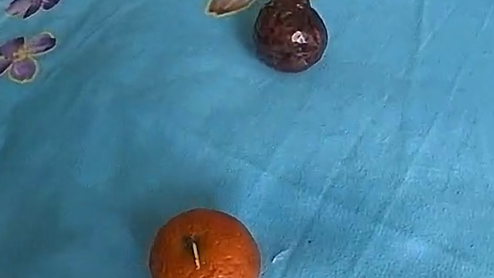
(1) As a diptych made by cutting this image in two, which panel omits the part of the blue flowered cloth at (x=363, y=188), left or right?
[A] right
[B] left
Solution: B
(2) Along the camera's left-right direction, which way would the orange at (x=204, y=264) have to move to get closer to the dark brown fruit at (x=290, y=31): right or left?
[A] right
[B] left
Solution: A
(3) If pixel rows were numbered from the bottom of the photo upward, which of the dark brown fruit at (x=290, y=31) or the orange at (x=204, y=264) would sit on a lower-numbered row?
[A] the orange
[B] the dark brown fruit
Solution: A
(4) Consider two statements: the orange at (x=204, y=264) is to the right of the dark brown fruit at (x=290, y=31), and the orange at (x=204, y=264) is to the left of the dark brown fruit at (x=290, y=31). Which statement fails, the first claim or the second claim?
[A] the first claim
[B] the second claim
Solution: A
